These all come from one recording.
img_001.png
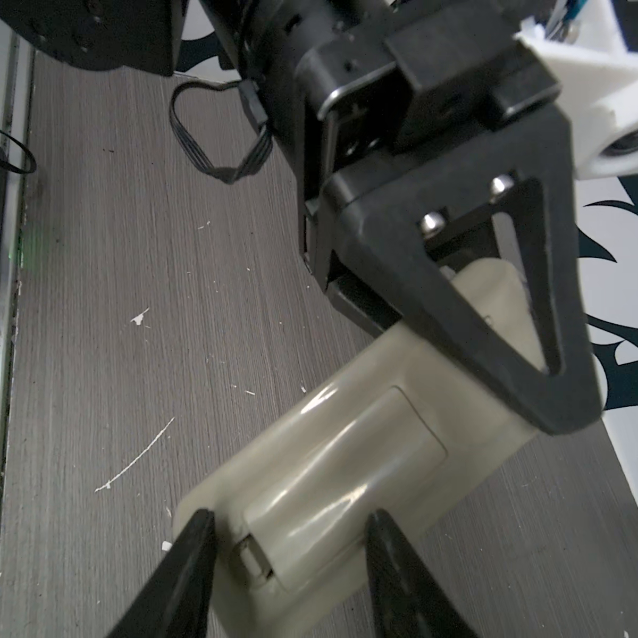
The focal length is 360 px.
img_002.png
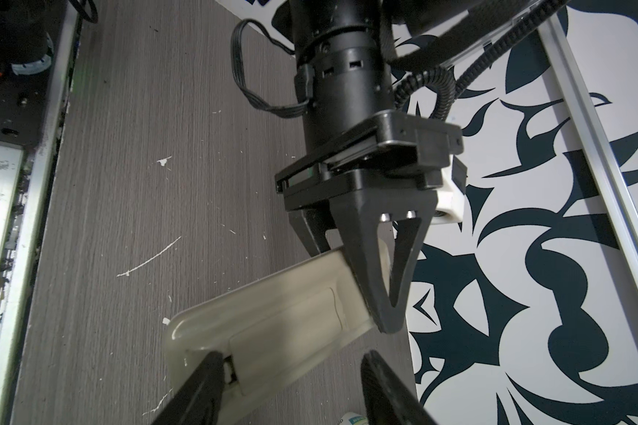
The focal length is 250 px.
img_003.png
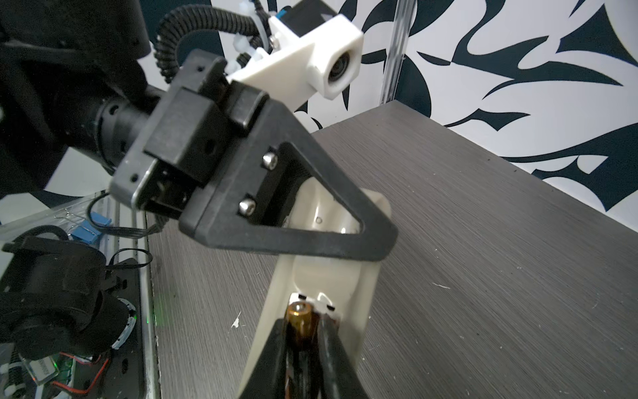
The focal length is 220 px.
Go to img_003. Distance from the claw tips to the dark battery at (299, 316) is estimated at 1 cm.
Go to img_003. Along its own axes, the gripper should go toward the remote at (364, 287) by 3 cm right and 1 cm up.
